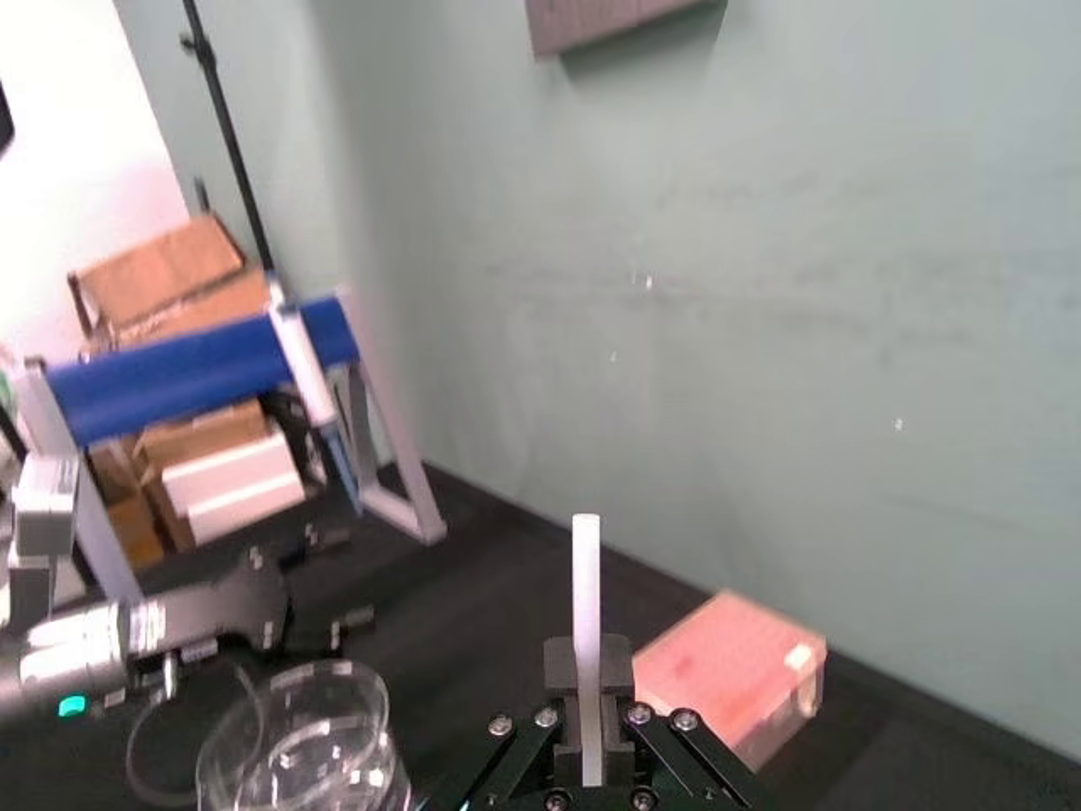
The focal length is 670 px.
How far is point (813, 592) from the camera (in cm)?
85.0
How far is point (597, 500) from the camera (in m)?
1.129
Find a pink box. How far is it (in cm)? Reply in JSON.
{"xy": [737, 663], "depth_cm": 42.0}
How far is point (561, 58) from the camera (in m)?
0.843
